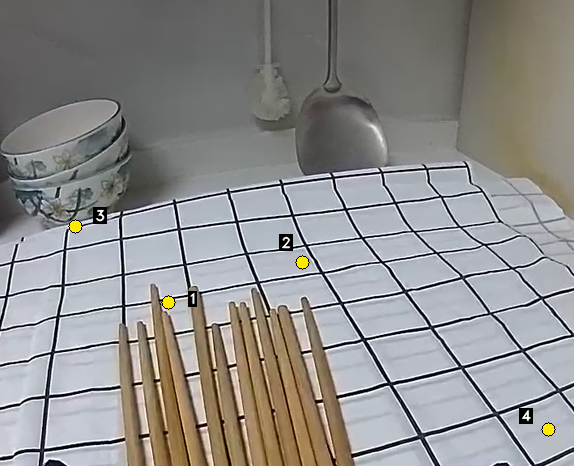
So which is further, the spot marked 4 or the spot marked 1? spot marked 1
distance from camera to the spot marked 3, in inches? 15.4
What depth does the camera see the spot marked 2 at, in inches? 14.3
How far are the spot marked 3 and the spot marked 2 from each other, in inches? 7.5
